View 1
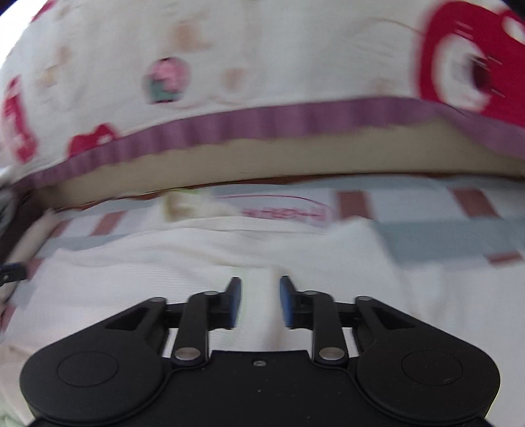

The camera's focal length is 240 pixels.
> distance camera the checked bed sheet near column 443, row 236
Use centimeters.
It's 22.5 cm away.
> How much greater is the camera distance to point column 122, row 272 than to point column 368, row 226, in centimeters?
Point column 122, row 272 is 5.0 cm farther back.
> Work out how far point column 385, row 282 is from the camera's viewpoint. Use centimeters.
I'd estimate 19.4 cm.
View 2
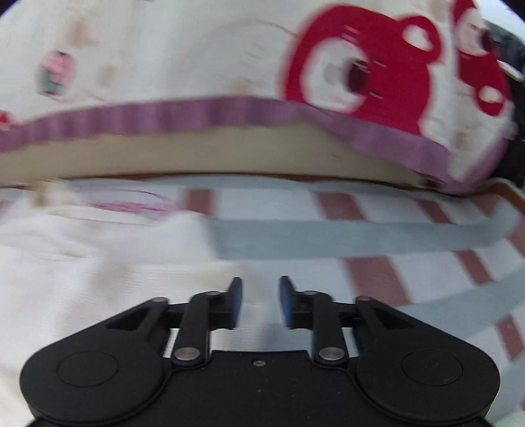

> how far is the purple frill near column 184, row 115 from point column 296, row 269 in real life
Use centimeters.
Estimated: 23.1 cm.
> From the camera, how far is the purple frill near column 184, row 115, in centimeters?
It's 27.9 cm away.
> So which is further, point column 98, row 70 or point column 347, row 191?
Looks like point column 347, row 191.
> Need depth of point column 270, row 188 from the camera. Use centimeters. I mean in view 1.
Estimated at 35.9 cm.
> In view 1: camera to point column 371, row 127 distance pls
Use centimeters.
Around 28.2 cm.
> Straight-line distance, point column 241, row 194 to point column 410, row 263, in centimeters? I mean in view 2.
That's roughly 23.8 cm.
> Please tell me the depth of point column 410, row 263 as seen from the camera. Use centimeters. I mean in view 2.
Looks like 25.5 cm.
